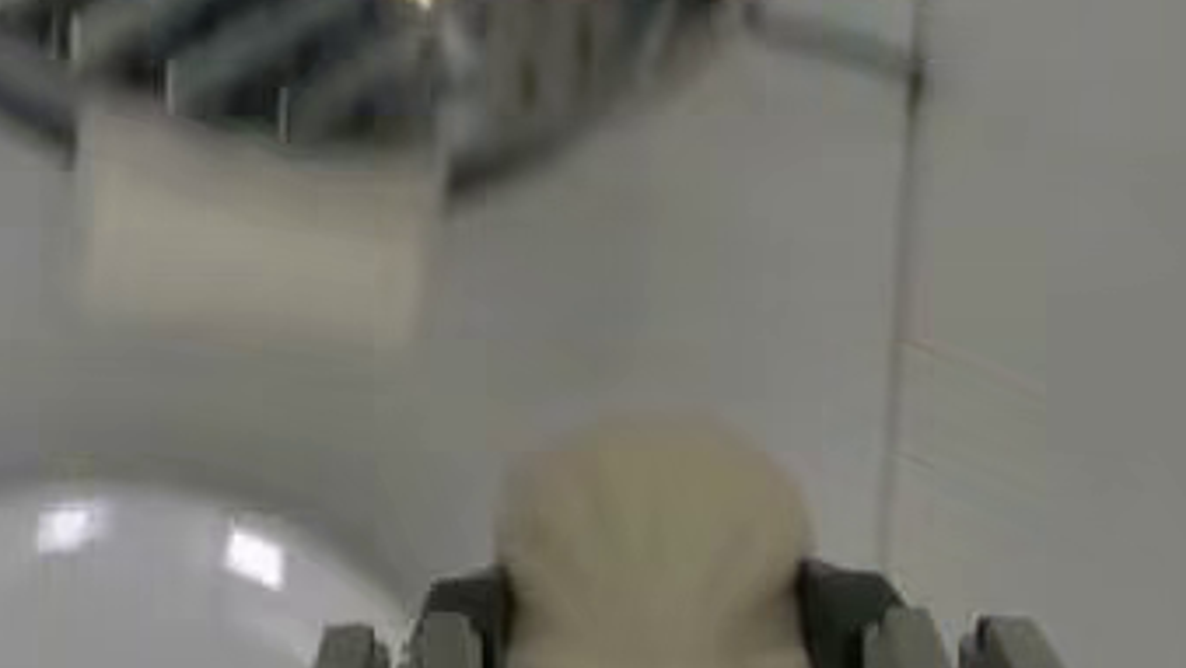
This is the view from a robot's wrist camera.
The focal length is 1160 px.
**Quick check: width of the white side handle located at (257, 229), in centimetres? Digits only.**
4.7

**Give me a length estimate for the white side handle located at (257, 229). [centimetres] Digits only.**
8.3

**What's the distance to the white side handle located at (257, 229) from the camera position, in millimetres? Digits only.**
274

